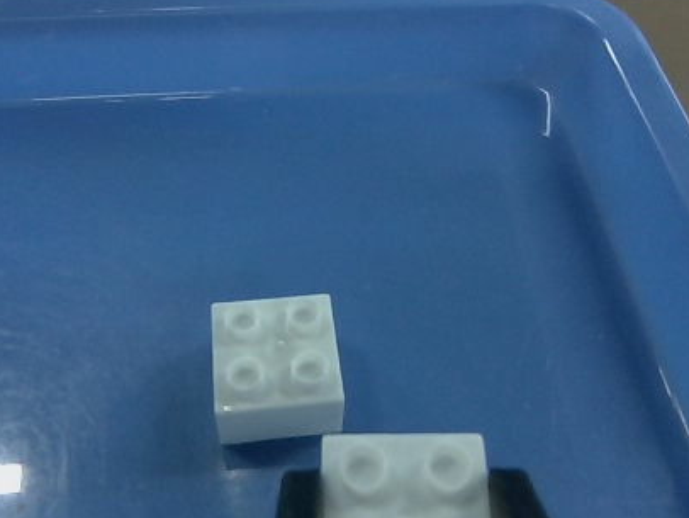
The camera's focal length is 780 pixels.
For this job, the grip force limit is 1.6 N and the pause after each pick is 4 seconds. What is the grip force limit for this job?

The grip force limit is 1.6 N.

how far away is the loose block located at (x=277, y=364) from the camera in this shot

Approximately 0.198 m.

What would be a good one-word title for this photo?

Blocks

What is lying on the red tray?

The tray is blue, not red, and a white toy block is lying on it.

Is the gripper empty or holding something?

The gripper is holding a white toy block.

